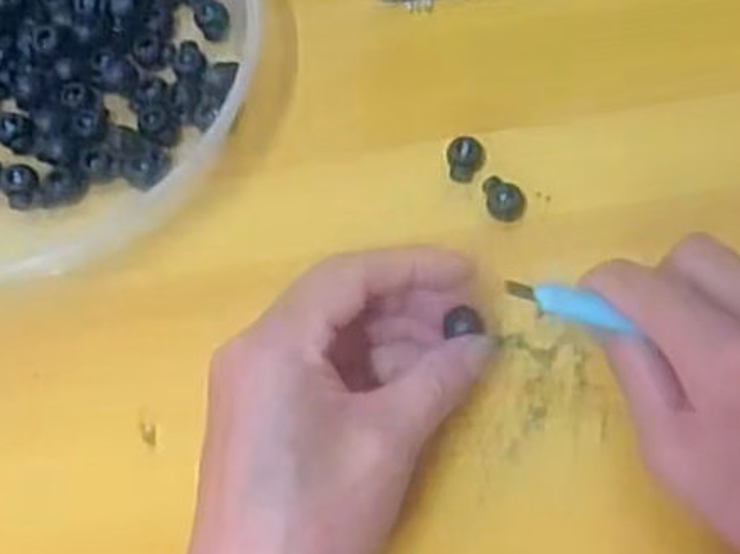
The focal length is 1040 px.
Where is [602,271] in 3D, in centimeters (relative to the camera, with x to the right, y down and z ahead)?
(8.2, -0.2, 36.1)

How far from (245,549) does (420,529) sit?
8.0 centimetres

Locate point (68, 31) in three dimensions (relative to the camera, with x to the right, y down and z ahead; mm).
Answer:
(-136, -112, 481)

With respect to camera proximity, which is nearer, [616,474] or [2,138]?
[616,474]

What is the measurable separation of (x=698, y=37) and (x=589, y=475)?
23.3 centimetres

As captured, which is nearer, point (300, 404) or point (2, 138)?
point (300, 404)

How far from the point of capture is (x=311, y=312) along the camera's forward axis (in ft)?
1.10

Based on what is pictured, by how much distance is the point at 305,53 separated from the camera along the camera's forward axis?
19.06 inches

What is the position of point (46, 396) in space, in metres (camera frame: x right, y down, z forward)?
(-0.125, 0.046, 0.416)

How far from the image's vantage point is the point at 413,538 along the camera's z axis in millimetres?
376

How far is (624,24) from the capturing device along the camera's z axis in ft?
1.61

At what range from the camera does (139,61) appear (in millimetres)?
476

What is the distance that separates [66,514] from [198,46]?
0.704 ft

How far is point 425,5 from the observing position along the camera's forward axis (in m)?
0.49

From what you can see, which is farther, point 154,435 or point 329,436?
point 154,435

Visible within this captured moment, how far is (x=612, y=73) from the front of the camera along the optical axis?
50.0cm

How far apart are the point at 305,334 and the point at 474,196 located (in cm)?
13.7

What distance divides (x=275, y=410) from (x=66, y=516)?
0.400 feet

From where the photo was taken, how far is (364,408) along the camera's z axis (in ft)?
1.11

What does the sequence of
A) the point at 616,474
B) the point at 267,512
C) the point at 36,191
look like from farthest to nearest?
the point at 36,191 > the point at 616,474 > the point at 267,512

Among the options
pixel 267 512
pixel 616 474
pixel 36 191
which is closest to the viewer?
pixel 267 512

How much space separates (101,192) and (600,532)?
25.0 cm

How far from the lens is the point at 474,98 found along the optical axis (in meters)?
0.49
